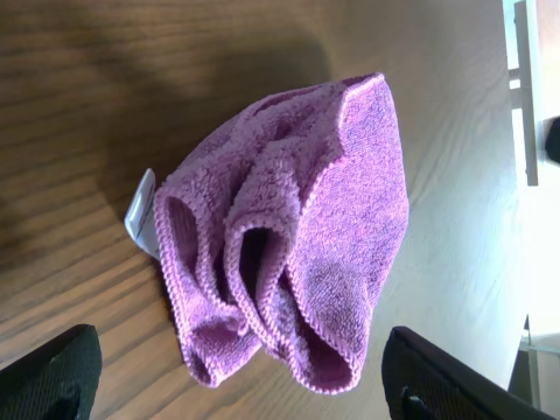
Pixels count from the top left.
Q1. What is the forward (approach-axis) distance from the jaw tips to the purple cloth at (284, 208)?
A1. 3 centimeters

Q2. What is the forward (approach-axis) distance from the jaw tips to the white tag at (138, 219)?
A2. 5 centimeters

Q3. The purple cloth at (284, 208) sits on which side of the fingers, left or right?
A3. right

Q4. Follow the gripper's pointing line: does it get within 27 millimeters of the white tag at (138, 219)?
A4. no

